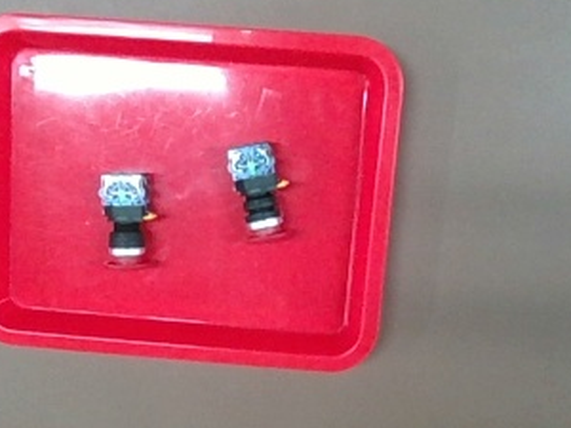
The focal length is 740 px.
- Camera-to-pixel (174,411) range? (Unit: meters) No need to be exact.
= 0.63
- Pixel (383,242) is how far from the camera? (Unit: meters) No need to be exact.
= 0.59
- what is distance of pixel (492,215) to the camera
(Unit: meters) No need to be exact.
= 0.61
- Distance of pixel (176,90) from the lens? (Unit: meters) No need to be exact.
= 0.60
